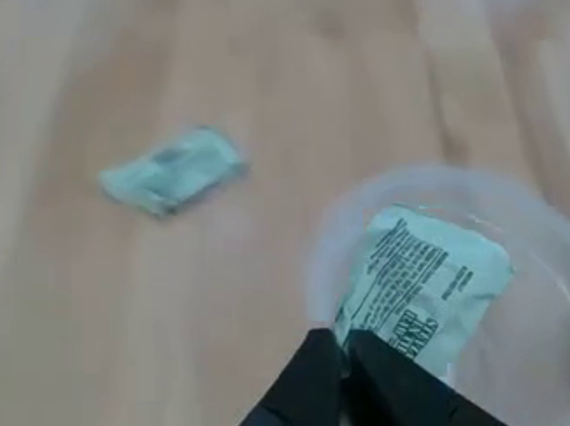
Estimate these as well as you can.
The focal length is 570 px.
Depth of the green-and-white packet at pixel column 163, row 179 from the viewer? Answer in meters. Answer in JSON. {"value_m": 0.243}
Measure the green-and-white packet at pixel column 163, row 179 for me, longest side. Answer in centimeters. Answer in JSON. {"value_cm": 5.6}
